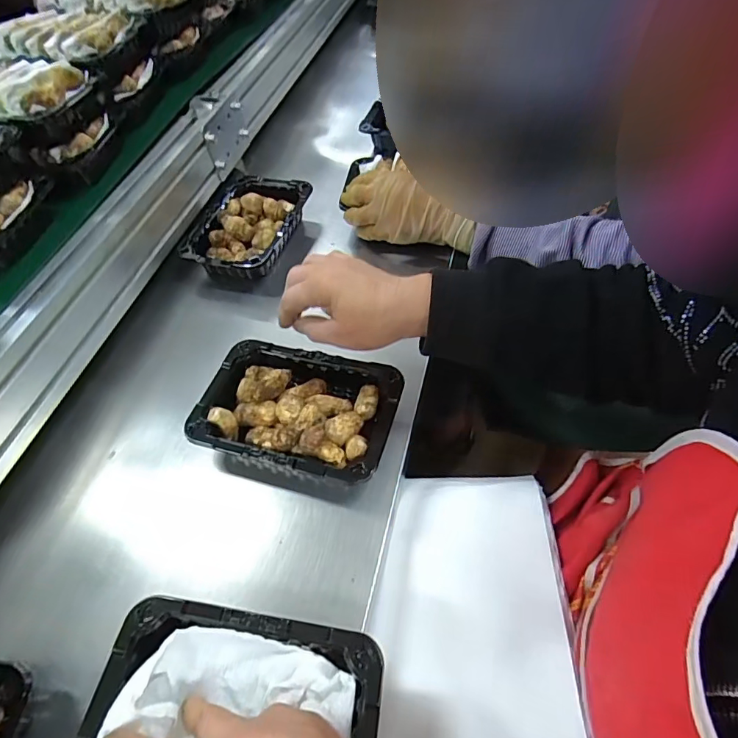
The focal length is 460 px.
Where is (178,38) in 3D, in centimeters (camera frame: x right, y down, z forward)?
(-27.0, -46.9, 65.8)

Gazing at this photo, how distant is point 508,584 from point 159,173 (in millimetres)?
616

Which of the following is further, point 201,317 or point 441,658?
point 201,317

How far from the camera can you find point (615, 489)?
40.5 centimetres

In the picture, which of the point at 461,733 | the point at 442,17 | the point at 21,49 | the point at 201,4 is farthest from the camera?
the point at 201,4

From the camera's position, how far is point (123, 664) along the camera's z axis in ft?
1.06

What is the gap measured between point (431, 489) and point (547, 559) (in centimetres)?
12.5

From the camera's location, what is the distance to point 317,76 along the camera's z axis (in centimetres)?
101.7

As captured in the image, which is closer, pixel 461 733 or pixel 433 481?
pixel 461 733

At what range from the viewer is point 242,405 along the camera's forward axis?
0.47 meters

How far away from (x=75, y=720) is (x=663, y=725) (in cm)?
39.4

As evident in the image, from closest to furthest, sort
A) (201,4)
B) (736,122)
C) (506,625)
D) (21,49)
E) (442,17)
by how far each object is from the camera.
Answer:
(506,625) < (736,122) < (442,17) < (21,49) < (201,4)

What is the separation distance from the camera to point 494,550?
402mm

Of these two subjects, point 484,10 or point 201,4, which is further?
point 201,4

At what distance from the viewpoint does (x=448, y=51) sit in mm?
540

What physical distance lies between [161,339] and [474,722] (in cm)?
50.6

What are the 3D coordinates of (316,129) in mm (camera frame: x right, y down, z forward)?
(-111, -508, 980)

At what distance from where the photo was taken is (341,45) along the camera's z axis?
3.513 feet

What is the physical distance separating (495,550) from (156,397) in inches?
16.60

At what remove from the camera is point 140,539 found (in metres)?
0.49

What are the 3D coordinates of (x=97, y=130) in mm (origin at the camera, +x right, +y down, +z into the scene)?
(-316, -278, 540)

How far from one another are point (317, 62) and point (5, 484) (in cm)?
100.3

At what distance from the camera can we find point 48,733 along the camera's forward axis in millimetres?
340
